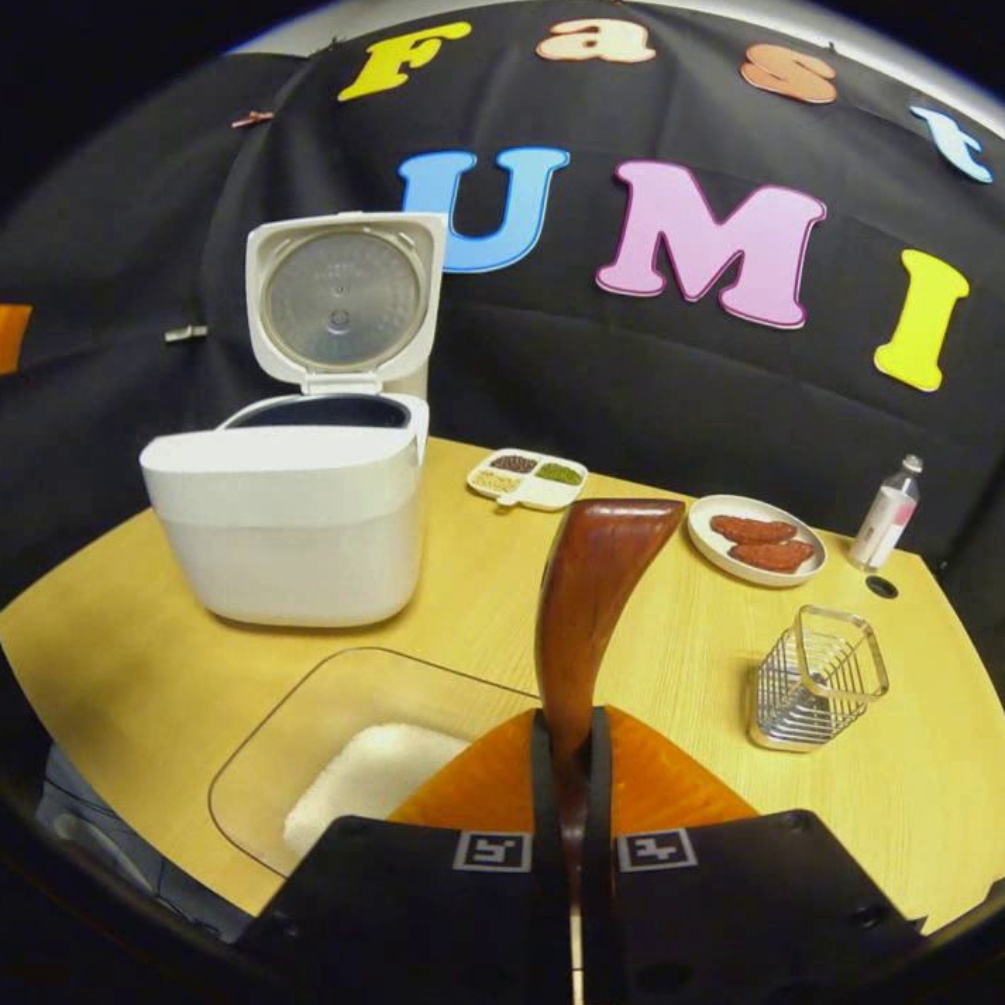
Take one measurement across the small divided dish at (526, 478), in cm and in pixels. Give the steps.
True span ≈ 16.6 cm
Edges: (470, 474), (583, 486)
Apparent span = sqrt((583 - 470)^2 + (486 - 474)^2) = 114 px
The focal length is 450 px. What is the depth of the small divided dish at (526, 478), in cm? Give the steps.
Distance from the camera = focal length * true span / apparent span = 450 * 16.6 / 114 = 65.5 cm
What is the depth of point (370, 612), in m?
0.326
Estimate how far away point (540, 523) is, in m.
0.563
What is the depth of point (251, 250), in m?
0.314
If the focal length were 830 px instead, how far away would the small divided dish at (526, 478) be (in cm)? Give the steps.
Distance from the camera = focal length * true span / apparent span = 830 * 16.6 / 114 = 120.9 cm
